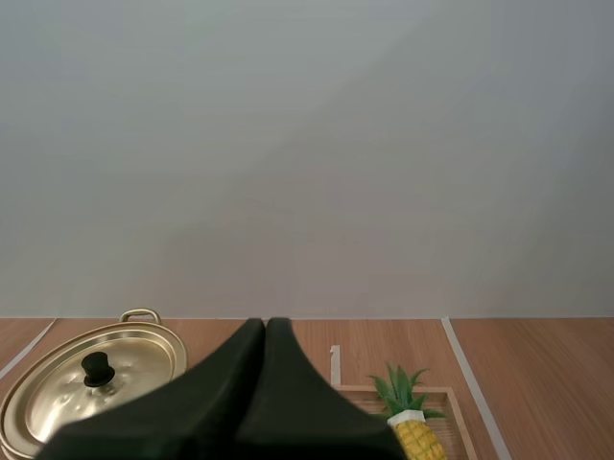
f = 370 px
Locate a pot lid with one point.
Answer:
(91,384)
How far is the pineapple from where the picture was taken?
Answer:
0.315 meters
